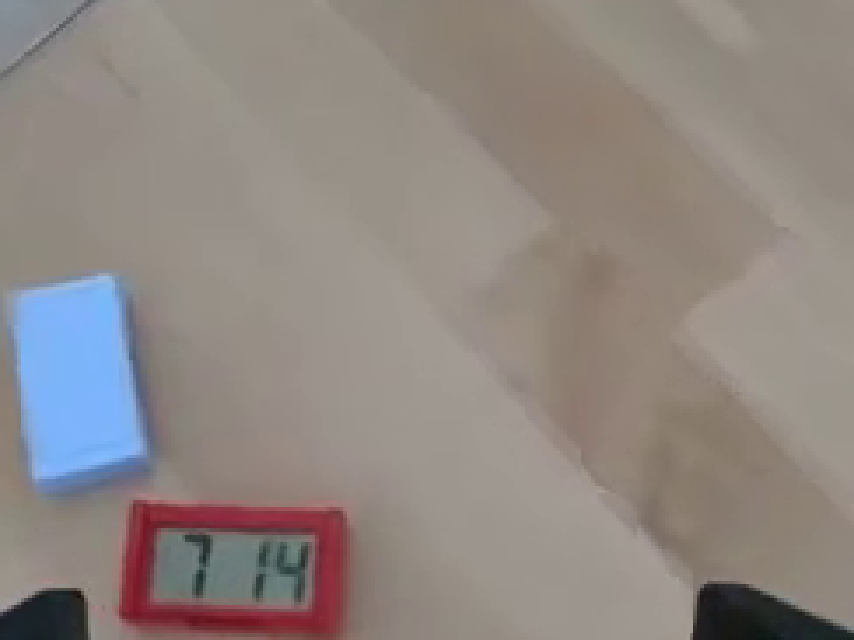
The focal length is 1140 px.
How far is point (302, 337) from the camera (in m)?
0.35
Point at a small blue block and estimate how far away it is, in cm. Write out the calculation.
Location: (71, 316)
Endpoints: (61, 284), (93, 485)
Size in the image = sqrt((93 - 61)^2 + (485 - 284)^2) = 204 px
Actual size ≈ 6.4 cm
Depth = focal length * actual size / size in the image = 1140 * 6.4 / 204 = 35.8 cm
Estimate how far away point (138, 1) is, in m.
0.40
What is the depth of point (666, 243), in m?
0.34
